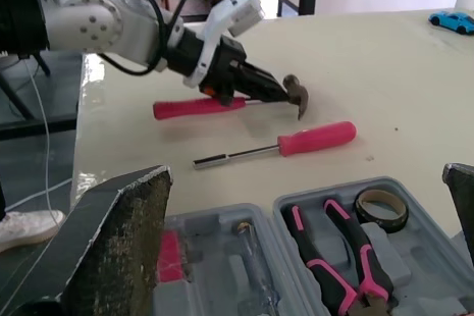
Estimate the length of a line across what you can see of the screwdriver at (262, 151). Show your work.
Real size ~ 16.7 cm
Opposite edges: (194, 167), (355, 130)
Apparent size = sqrt((355 - 194)**2 + (167 - 130)**2) = 165 px
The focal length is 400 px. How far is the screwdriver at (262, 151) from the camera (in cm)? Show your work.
Distance from the camera = focal length * real size / apparent size = 400 * 16.7 / 165 = 40.5 cm
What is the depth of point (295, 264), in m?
0.27
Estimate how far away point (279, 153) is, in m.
0.41
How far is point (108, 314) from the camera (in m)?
0.06
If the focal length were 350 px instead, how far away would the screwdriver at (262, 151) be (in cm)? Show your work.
Distance from the camera = focal length * real size / apparent size = 350 * 16.7 / 165 = 35.4 cm
